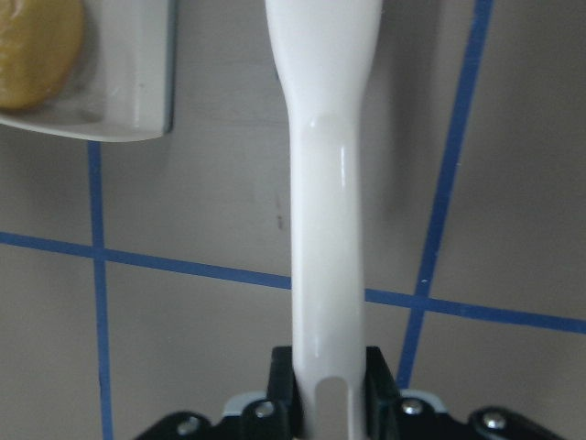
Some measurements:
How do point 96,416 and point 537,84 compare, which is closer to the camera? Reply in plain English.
Point 537,84 is nearer.
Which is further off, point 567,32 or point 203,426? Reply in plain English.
Point 567,32 is further.
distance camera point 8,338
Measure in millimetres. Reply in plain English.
362mm from the camera.
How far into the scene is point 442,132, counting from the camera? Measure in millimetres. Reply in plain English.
Close to 258mm.
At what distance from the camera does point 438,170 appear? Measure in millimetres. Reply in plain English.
Estimated at 265mm.
